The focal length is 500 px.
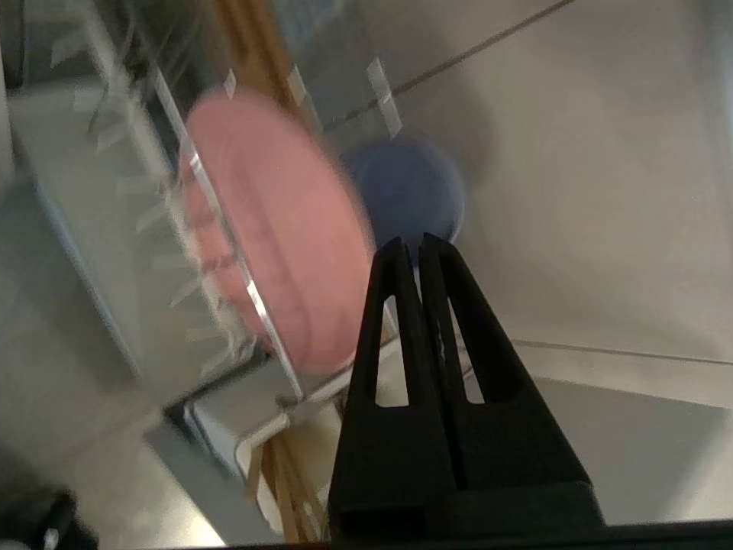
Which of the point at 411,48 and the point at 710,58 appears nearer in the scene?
the point at 710,58

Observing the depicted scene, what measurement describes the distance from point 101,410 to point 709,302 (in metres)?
0.848

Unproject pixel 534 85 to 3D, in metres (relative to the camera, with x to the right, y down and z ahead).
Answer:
(0.146, -0.165, 0.428)

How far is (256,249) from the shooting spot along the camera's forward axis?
15.28 inches

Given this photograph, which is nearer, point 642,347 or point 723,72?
point 723,72

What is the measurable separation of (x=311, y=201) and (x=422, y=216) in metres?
0.131

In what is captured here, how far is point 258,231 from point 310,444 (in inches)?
6.51

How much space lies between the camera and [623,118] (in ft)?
1.249

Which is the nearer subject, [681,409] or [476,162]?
[681,409]

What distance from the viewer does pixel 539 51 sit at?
1.356ft

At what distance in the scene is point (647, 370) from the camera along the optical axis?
0.458 meters

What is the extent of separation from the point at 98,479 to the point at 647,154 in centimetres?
88.6

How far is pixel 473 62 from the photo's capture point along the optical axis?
46.9 centimetres

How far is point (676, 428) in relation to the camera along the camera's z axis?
34.3cm

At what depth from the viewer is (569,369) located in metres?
0.536

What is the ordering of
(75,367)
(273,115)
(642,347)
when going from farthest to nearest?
(75,367) > (642,347) > (273,115)

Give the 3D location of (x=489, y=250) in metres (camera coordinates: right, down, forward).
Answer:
(0.138, -0.027, 0.555)

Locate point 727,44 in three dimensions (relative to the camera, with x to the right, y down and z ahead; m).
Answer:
(0.230, -0.147, 0.310)

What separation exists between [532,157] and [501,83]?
2.89 inches

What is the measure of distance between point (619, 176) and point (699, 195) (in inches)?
2.42

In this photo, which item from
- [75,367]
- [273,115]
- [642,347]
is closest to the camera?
[273,115]

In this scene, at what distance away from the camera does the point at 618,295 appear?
449mm

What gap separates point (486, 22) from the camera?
441mm
